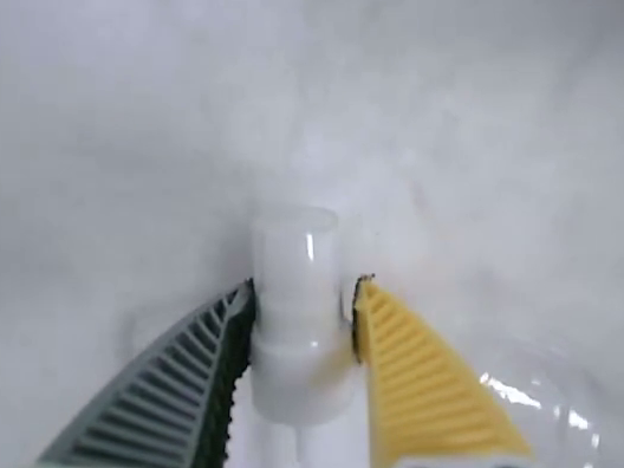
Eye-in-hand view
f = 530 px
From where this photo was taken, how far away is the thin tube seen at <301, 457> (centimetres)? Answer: 14.7
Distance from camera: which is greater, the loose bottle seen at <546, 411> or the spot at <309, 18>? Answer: loose bottle seen at <546, 411>
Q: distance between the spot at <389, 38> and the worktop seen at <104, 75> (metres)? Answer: 0.061
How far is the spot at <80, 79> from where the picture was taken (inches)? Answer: 4.5
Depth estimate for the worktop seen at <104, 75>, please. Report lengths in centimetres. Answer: 11.3
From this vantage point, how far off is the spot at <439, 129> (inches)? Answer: 4.6
